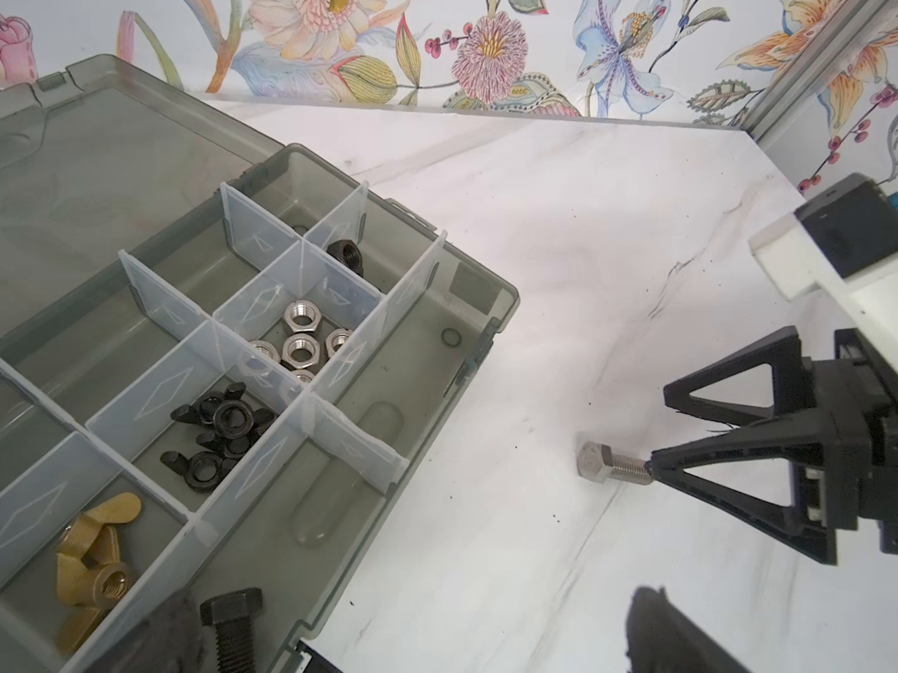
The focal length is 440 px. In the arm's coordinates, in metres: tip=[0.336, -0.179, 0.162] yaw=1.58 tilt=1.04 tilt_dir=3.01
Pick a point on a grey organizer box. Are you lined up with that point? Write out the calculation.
Grey organizer box: at (139, 293)
Where the gripper would land, going straight down: (343, 641)
Offset right in the image: about -0.135 m
Offset up in the image: about 0.166 m
Image right, in the arm's axes = (cos(yaw), sin(yaw)) = (cos(1.58), sin(1.58)) = (-0.009, 1.000)
Image up, in the arm's axes = (-sin(yaw), cos(yaw)) = (-1.000, -0.009)
Move = offset right * image right + offset up * image up = -0.135 * (-0.009, 1.000) + 0.166 * (-1.000, -0.009) = (-0.165, -0.136) m
Target = tip + move = (0.336, -0.179) + (-0.165, -0.136) = (0.171, -0.315) m
Distance to move = sqrt((-0.165)^2 + (-0.136)^2) = 0.214 m
Lined up (within 0.02 m)? 0.214 >= 0.02, so no
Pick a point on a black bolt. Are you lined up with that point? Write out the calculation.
Black bolt: at (225, 611)
Where the gripper would land, going straight down: (343, 641)
Offset right in the image: about -0.055 m
Offset up in the image: about 0.011 m
Image right, in the arm's axes = (cos(yaw), sin(yaw)) = (cos(1.58), sin(1.58)) = (-0.009, 1.000)
Image up, in the arm's axes = (-sin(yaw), cos(yaw)) = (-1.000, -0.009)
Move = offset right * image right + offset up * image up = -0.055 * (-0.009, 1.000) + 0.011 * (-1.000, -0.009) = (-0.011, -0.055) m
Target = tip + move = (0.336, -0.179) + (-0.011, -0.055) = (0.325, -0.234) m
Distance to move = sqrt((-0.011)^2 + (-0.055)^2) = 0.056 m
Lined up (within 0.02 m)? 0.056 >= 0.02, so no
